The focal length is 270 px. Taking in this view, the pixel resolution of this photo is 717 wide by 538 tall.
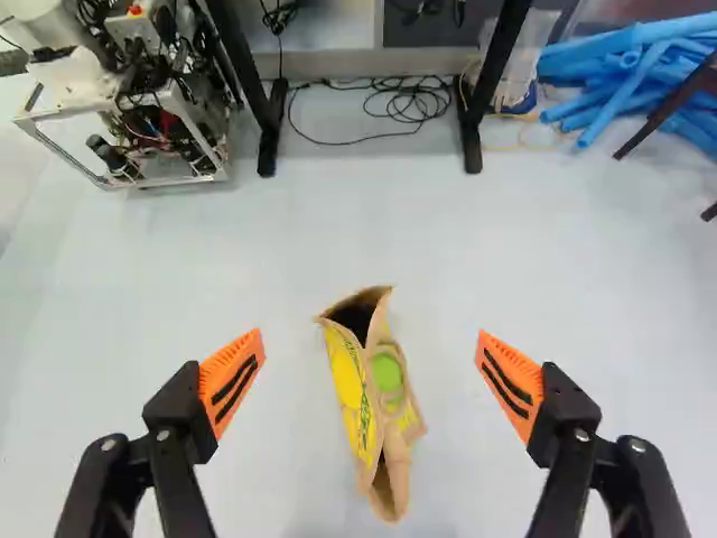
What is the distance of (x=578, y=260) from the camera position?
993 mm

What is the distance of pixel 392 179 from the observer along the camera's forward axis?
111.9 centimetres

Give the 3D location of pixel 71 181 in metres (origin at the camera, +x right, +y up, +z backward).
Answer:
(-1.315, 0.436, -1.139)

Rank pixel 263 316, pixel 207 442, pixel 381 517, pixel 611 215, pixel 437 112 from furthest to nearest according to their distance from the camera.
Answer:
pixel 437 112 → pixel 611 215 → pixel 263 316 → pixel 381 517 → pixel 207 442

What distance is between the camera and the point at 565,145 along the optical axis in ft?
3.876

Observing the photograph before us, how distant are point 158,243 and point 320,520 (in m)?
1.094

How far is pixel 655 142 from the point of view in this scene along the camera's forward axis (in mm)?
1191

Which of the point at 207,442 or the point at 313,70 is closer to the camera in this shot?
the point at 207,442

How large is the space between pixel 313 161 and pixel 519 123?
96.0 centimetres

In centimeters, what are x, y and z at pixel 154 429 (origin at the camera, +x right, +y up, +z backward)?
(-8.3, -5.8, -10.1)

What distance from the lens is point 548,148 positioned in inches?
46.26

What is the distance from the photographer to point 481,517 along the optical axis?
726mm

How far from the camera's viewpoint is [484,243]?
101.7 cm

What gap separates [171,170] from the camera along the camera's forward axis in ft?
3.479

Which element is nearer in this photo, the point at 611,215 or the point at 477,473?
the point at 477,473

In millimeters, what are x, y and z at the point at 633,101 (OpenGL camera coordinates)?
(1182, 797, -1150)

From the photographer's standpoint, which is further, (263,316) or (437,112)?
(437,112)

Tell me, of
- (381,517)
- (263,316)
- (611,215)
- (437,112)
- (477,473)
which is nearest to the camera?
(381,517)

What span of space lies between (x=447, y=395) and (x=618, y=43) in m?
1.427

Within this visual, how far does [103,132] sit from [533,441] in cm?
187.8

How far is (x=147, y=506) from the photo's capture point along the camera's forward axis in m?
0.737

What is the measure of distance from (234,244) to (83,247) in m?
0.611

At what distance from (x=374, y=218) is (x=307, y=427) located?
30.11 inches
